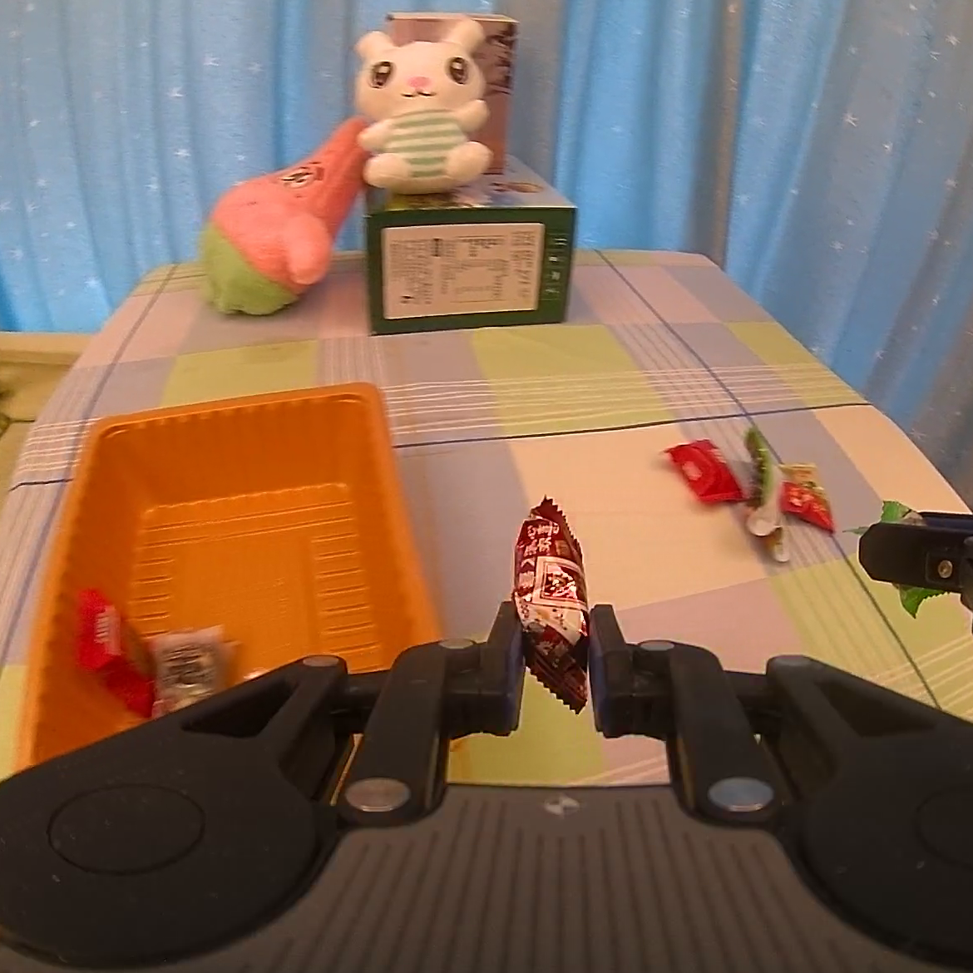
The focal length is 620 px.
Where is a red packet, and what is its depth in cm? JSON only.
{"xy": [703, 467], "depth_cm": 45.8}
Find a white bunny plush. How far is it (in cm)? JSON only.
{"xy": [417, 91], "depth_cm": 48.9}
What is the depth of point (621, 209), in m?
0.918
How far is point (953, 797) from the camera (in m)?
0.051
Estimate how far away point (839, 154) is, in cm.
80.5
